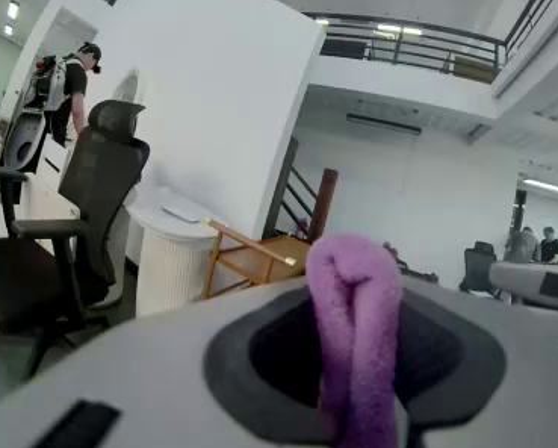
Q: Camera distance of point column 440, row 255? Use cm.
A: 289
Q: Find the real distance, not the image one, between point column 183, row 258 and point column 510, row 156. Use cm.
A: 418
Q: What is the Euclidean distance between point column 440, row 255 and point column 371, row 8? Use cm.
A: 540
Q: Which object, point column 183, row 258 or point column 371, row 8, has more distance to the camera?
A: point column 371, row 8
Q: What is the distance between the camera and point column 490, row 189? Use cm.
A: 244
